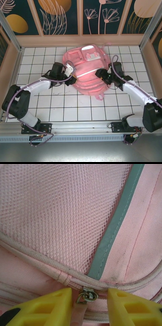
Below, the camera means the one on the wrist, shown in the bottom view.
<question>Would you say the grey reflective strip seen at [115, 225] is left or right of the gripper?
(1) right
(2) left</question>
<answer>1</answer>
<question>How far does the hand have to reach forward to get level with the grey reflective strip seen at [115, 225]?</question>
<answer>1 inch</answer>
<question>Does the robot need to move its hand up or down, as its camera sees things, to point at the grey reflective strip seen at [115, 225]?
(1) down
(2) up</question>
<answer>2</answer>
